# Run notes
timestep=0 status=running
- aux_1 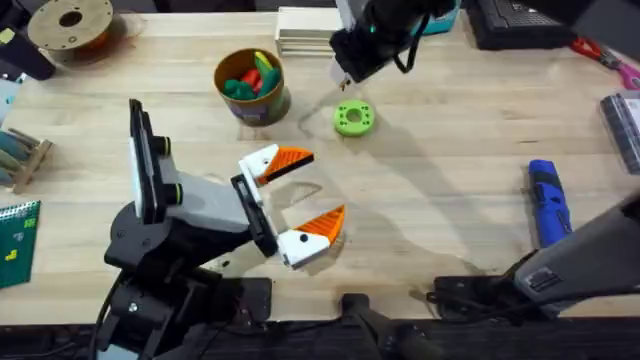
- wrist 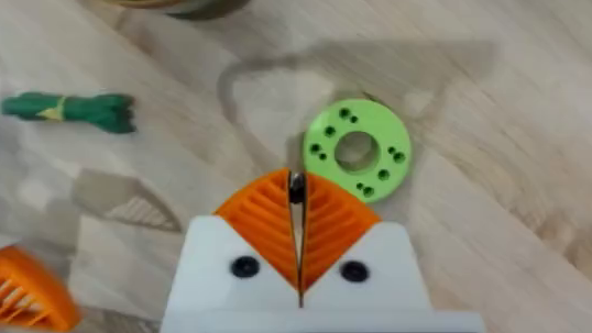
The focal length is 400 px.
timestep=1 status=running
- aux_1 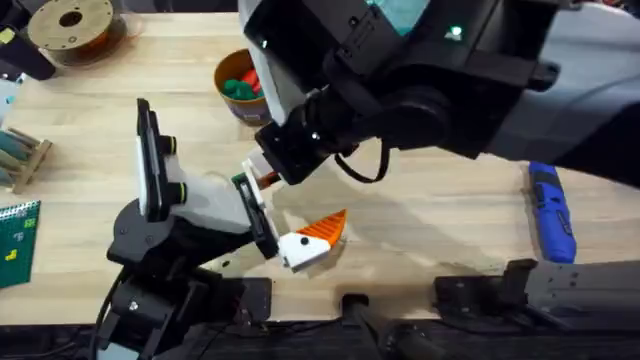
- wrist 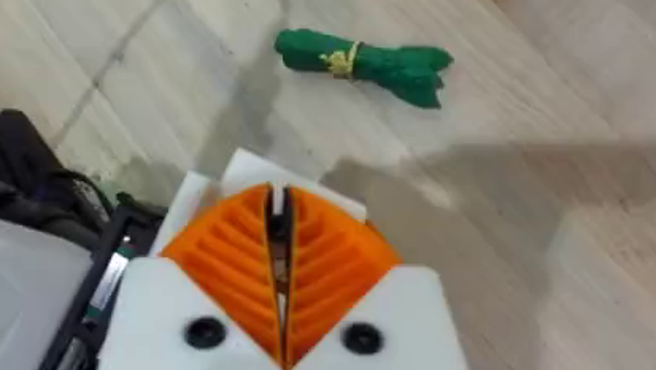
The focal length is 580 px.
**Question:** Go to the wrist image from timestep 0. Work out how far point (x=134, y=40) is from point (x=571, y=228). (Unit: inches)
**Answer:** 16.5 in

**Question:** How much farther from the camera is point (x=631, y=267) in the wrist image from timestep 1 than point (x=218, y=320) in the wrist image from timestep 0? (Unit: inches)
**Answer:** 9.0 in

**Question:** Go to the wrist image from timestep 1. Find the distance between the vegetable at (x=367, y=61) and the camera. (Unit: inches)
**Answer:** 13.4 in

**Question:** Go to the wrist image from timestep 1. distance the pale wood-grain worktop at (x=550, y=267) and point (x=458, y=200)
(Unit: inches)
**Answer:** 2.5 in

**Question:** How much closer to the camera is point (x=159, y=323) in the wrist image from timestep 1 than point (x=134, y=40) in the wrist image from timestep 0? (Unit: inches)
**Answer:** 8.6 in

